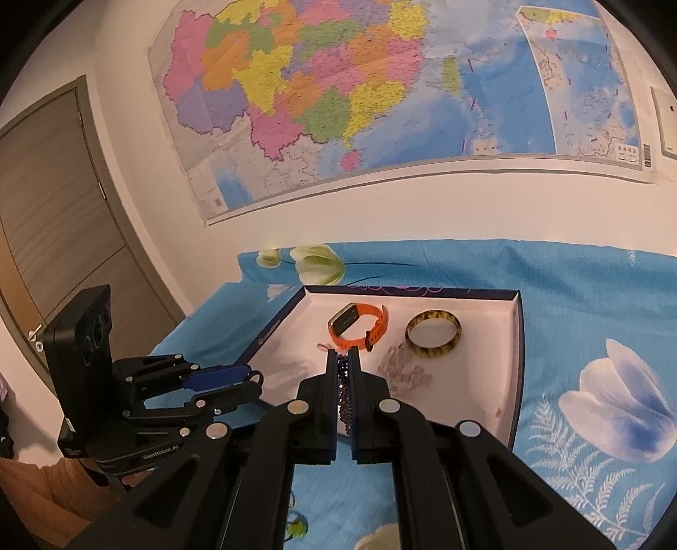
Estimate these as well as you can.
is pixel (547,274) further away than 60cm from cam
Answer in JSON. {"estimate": false}
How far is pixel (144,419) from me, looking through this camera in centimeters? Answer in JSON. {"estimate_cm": 12.2}
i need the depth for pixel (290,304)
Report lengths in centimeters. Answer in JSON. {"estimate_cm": 37.3}
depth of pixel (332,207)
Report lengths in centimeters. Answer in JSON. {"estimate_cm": 41.1}
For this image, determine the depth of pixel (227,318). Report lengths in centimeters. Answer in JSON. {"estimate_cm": 45.0}
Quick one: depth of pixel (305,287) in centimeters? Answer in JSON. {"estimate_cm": 39.3}
